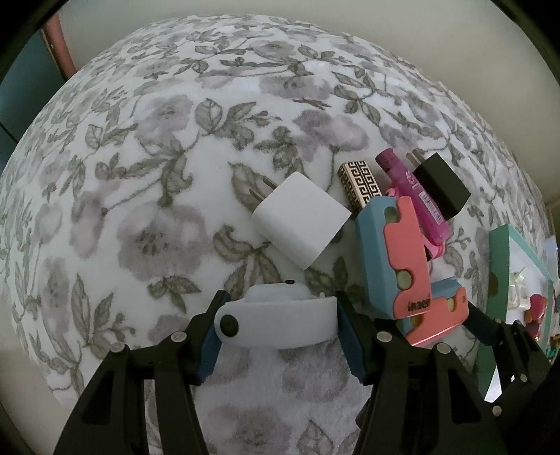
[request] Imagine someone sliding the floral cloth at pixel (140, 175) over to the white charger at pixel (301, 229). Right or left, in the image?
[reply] right
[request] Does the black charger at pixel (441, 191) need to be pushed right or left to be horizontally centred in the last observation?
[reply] left
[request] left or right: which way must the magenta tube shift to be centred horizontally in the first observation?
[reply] left
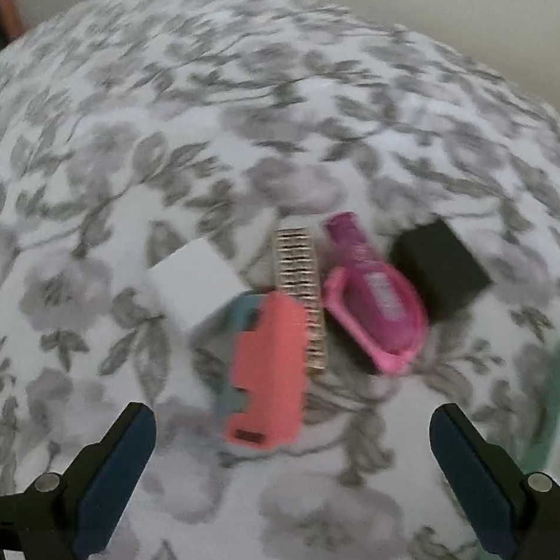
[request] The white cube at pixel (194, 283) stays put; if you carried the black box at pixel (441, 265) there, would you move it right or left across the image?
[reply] left
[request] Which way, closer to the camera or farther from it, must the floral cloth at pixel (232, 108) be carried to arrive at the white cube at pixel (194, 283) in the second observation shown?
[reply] closer
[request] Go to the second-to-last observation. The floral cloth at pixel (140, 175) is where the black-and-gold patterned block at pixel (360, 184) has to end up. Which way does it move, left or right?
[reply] left
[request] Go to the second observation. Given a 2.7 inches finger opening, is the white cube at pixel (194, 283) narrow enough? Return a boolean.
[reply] true
